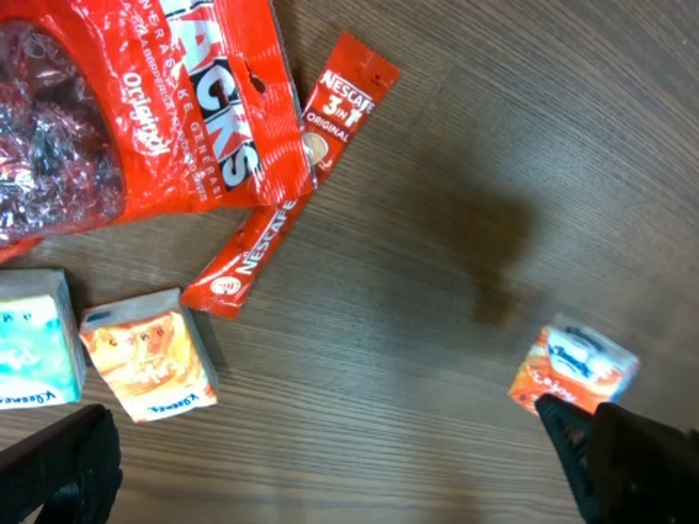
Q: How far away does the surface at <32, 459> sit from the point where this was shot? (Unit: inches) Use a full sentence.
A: The camera is separated from the surface at <32, 459> by 3 inches.
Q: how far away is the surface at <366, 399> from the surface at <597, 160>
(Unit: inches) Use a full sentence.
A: The segment joining the surface at <597, 160> and the surface at <366, 399> has a length of 9 inches.
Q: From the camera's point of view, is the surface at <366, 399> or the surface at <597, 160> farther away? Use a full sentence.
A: Of the surface at <597, 160> and the surface at <366, 399>, the more distant from the viewpoint is the surface at <366, 399>.
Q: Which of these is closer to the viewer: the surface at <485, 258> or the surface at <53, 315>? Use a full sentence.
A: Comparing the surface at <485, 258> and the surface at <53, 315>, the smaller distance from the camera belongs to the surface at <53, 315>.
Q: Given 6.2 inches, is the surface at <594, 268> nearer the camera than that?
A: No.
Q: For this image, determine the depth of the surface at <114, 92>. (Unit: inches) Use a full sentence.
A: The surface at <114, 92> has a depth from the camera of 7 inches.
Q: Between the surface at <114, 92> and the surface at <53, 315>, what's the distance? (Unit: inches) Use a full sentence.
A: The Euclidean distance from the surface at <114, 92> to the surface at <53, 315> measures 5 inches.
